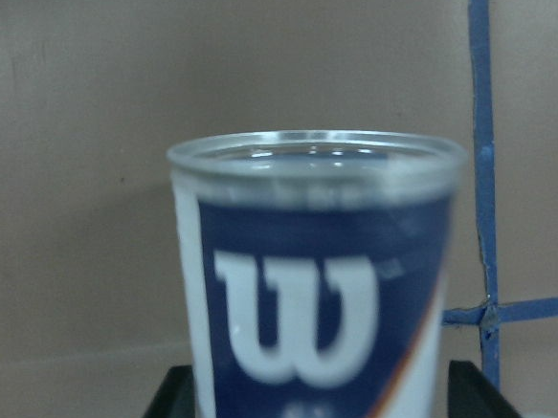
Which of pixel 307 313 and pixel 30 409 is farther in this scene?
pixel 30 409

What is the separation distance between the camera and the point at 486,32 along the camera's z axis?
19.9 centimetres

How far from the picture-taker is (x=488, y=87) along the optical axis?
0.20m

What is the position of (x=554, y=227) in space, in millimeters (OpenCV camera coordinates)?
(135, 9, 213)

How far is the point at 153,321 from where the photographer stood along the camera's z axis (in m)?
0.19

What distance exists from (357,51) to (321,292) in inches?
4.60

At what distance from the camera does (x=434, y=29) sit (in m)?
0.20

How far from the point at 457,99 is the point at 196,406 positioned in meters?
0.17

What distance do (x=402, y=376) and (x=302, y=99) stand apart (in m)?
0.12

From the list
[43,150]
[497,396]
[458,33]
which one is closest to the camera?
[497,396]

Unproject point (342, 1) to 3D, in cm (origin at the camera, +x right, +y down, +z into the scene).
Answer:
(2.7, -8.8, 18.8)

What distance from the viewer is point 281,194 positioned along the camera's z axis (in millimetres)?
123

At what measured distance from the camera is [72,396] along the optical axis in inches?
7.33

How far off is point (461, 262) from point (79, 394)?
179 mm

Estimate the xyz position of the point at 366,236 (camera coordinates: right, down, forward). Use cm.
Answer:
(2.5, 0.8, 12.7)

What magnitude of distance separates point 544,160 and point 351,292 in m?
0.14

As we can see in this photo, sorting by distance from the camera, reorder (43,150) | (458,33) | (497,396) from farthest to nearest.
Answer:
(458,33) > (43,150) > (497,396)

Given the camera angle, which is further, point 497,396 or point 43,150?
point 43,150

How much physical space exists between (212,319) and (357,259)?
0.04m

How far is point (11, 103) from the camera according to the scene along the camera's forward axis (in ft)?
0.57

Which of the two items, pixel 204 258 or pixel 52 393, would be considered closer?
pixel 204 258

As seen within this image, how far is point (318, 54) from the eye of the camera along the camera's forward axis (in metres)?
0.19

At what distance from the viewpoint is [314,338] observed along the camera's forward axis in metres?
0.12
